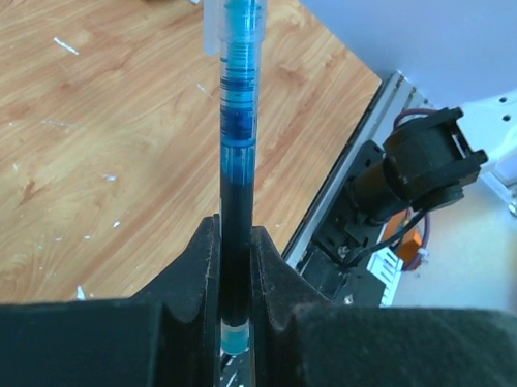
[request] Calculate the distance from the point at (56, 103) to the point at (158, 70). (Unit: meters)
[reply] I'd say 0.119 m.
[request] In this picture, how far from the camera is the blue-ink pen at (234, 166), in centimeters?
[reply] Around 10.6 cm.
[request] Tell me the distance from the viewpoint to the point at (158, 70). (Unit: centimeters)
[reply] Roughly 42.6 cm.
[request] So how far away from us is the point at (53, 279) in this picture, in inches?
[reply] The point at (53, 279) sits about 11.4 in away.
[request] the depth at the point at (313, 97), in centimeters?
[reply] The camera is 54.7 cm from the point at (313, 97).
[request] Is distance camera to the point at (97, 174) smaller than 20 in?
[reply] yes
